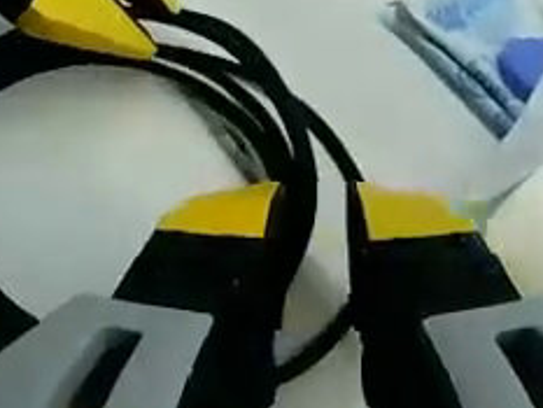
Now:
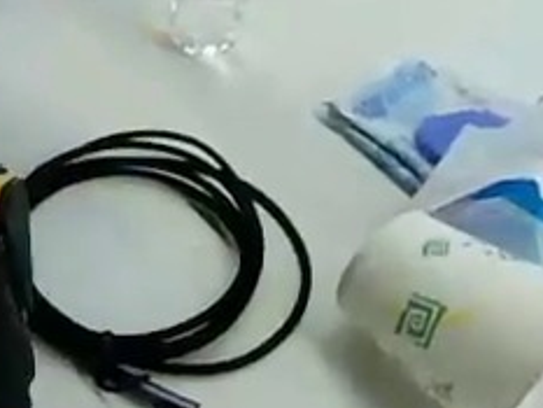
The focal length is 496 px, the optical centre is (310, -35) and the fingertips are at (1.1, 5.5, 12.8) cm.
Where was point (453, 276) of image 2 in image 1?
out of view
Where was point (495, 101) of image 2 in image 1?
out of view
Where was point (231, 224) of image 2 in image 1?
[269, 156]
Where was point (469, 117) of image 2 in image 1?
out of view
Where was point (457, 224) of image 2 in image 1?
out of view
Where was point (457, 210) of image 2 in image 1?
out of view
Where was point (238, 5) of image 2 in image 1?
out of view
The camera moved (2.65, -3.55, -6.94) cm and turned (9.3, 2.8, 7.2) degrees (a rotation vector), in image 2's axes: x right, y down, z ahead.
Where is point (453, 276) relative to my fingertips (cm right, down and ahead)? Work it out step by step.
Match in image 1: out of view, so can't triangulate
Depth ≈ 13.5 cm
Right of the camera ≈ 4.7 cm
Down from the camera ≈ 10.2 cm
From the fingertips = (right, down, depth) - fingertips = (4.7, 10.2, 13.5) - (1.1, 5.5, 12.8) = (3.6, 4.7, 0.7) cm
Between the fingers? no
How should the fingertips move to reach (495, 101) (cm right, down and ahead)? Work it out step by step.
Match in image 1: out of view, so can't triangulate
Depth ≈ 34.3 cm
Right of the camera ≈ 13.8 cm
Down from the camera ≈ 10.1 cm
From the fingertips = (right, down, depth) - fingertips = (13.8, 10.1, 34.3) - (1.1, 5.5, 12.8) = (12.7, 4.6, 21.5) cm
Between the fingers? no
